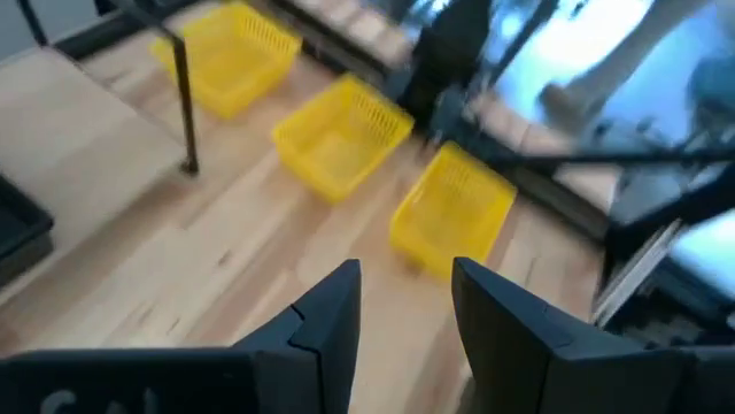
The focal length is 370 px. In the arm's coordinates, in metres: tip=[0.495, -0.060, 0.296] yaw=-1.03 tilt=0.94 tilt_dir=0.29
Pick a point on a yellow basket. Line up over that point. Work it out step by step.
Yellow basket: at (338, 137)
Going straight down, the gripper lands at: (282, 387)
Error right in the picture ≈ 0.036 m
Error up in the picture ≈ 0.314 m
Picture right, in the arm's axes = (cos(yaw), sin(yaw)) = (cos(-1.03), sin(-1.03)) = (0.515, -0.857)
Picture up, in the arm's axes = (-sin(yaw), cos(yaw)) = (0.857, 0.515)
Move = error right · picture right + error up · picture up = 0.036 · (0.515, -0.857) + 0.314 · (0.857, 0.515) = (0.288, 0.131) m
New position = tip + move = (0.495, -0.060) + (0.288, 0.131) = (0.783, 0.071) m
Distance to move = √(0.288² + 0.131²) = 0.316 m
Lined up before the move (within 0.02 m)? 0.316 ≥ 0.02, so no
